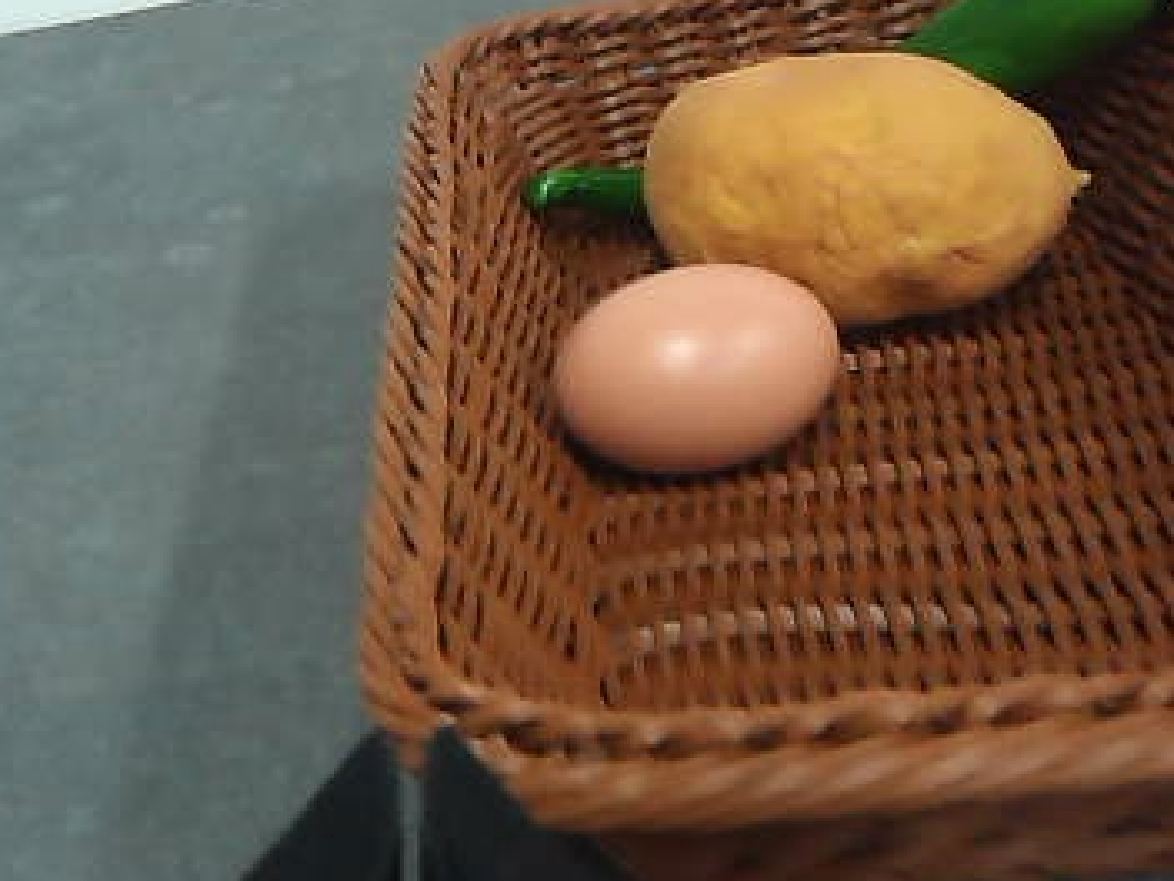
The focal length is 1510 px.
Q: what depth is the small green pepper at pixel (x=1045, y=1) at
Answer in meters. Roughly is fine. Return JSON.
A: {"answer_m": 0.36}
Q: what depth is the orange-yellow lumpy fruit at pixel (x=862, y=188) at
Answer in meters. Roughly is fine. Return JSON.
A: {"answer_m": 0.32}
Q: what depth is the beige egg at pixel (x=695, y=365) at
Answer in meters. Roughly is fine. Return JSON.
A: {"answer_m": 0.30}
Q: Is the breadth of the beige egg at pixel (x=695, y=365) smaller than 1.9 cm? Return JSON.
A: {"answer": false}
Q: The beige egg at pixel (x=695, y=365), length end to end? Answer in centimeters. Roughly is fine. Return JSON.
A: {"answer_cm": 6}
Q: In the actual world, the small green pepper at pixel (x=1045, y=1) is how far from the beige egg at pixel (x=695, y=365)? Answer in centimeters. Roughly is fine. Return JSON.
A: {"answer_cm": 14}
